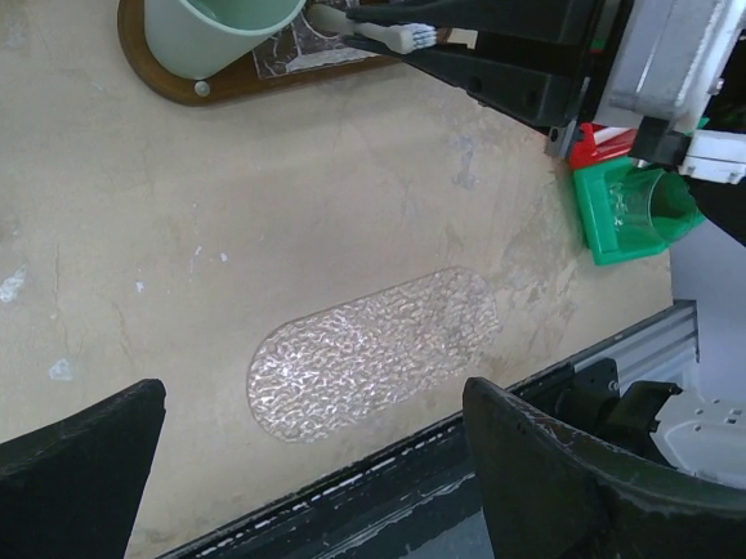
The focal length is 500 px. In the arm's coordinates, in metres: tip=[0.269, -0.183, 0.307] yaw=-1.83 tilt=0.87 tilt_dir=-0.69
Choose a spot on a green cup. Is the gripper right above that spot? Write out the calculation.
Green cup: pixel (197, 30)
Going straight down, the gripper lands at: (165, 315)
Offset right in the image ≈ -0.002 m
Offset up in the image ≈ 0.164 m
Image right, in the arm's axes = (cos(yaw), sin(yaw)) = (cos(-1.83), sin(-1.83)) = (-0.256, -0.967)
Image up, in the arm's axes = (-sin(yaw), cos(yaw)) = (0.967, -0.256)
Move = offset right × image right + offset up × image up = -0.002 × (-0.256, -0.967) + 0.164 × (0.967, -0.256) = (0.159, -0.040) m
New position = tip + move = (0.269, -0.183) + (0.159, -0.040) = (0.428, -0.223) m
Distance to move = √(0.159² + (-0.040)²) = 0.164 m
Lined up (within 0.02 m)? 0.164 ≥ 0.02, so no
